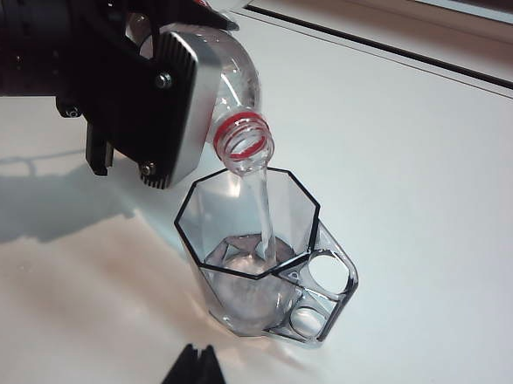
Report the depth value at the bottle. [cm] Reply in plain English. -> I'd say 21.3 centimetres.
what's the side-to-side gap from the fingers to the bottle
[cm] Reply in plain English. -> For the bottle: 0.7 centimetres to the right.
